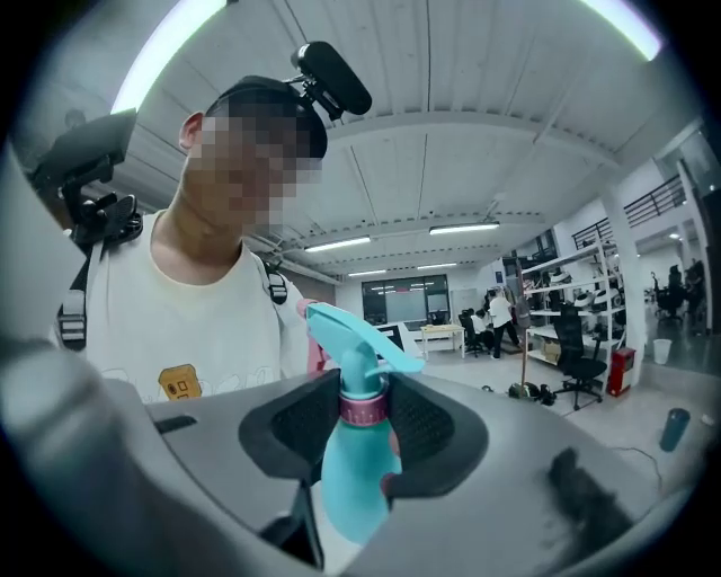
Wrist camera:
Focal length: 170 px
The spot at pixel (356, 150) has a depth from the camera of 1489 millimetres.
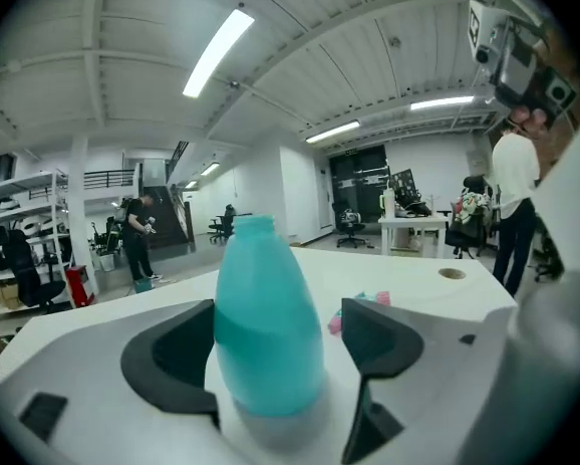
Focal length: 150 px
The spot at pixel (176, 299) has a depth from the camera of 259 millimetres.
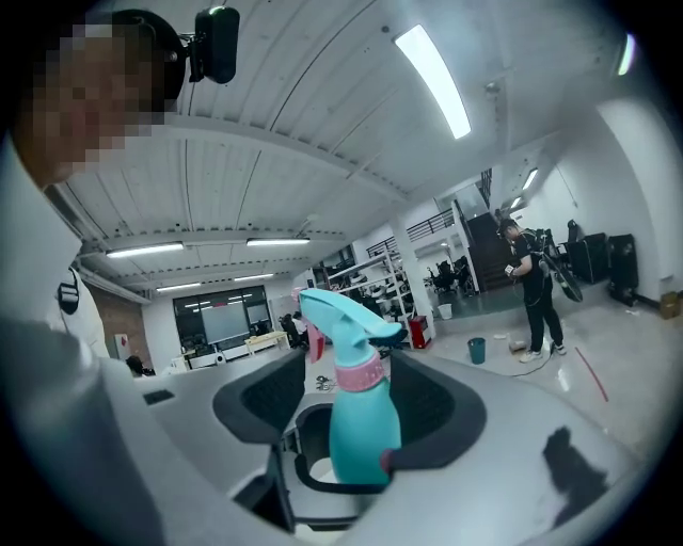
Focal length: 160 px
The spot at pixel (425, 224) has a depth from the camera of 8466 millimetres.
